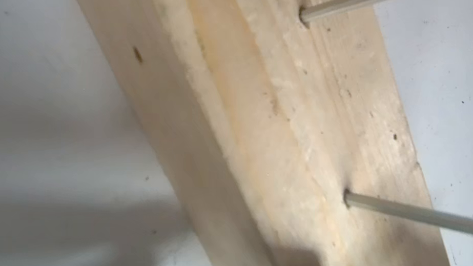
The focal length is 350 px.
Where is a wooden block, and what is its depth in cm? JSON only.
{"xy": [265, 102], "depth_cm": 8.8}
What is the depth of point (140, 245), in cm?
10.2
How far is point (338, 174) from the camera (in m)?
0.103
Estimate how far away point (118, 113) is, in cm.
10.0
